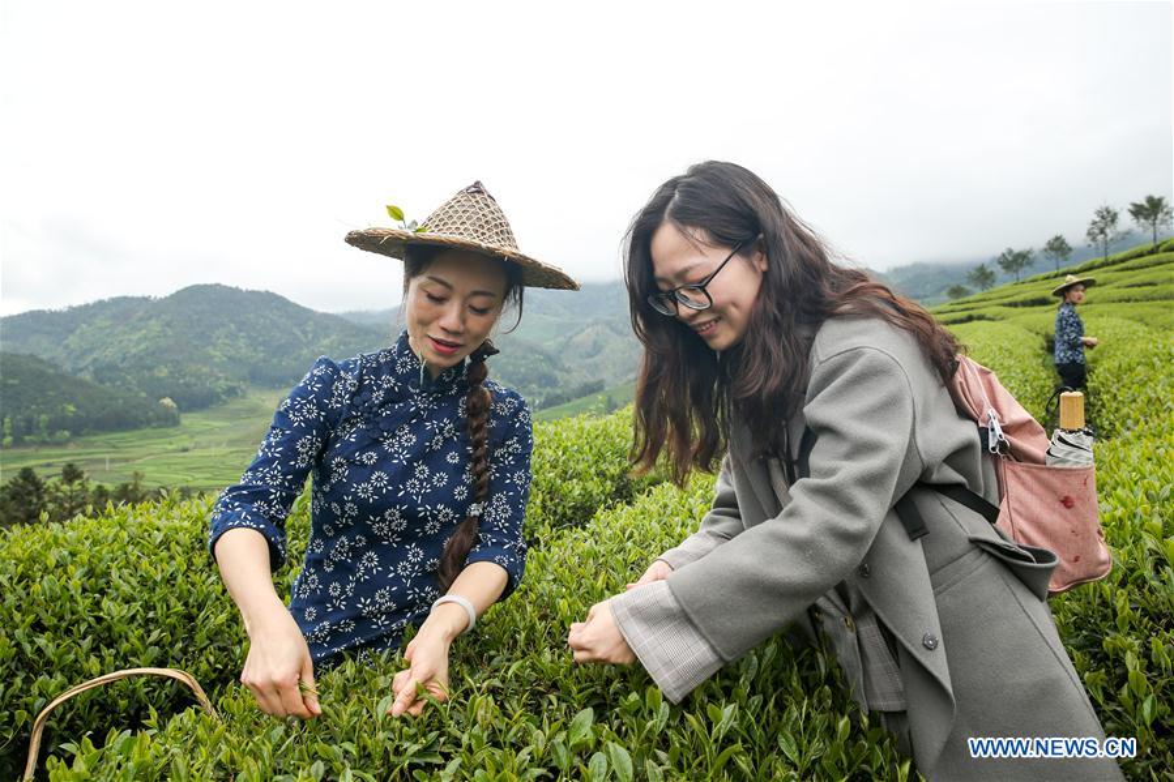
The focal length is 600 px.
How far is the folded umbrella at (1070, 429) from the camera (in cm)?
155.9
